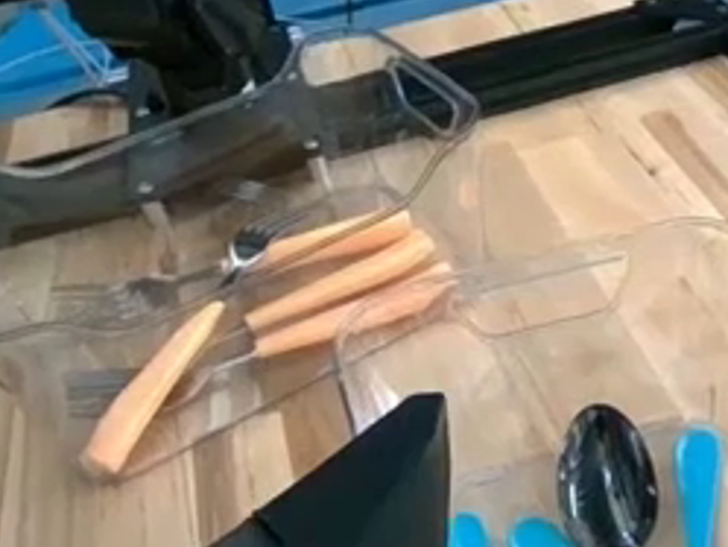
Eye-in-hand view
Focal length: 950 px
Camera distance of pixel (191, 487)? [cm] approximately 46.6 cm
For my depth test, please say which of pixel (720, 13) and pixel (592, 349) is the farther object. pixel (720, 13)
What depth does the camera see pixel (127, 495) at? [cm] approximately 47.1 cm
At what distance from the camera does pixel (112, 507) appear? [cm] approximately 46.8 cm
depth from camera for pixel (635, 59)
[cm] approximately 66.7 cm
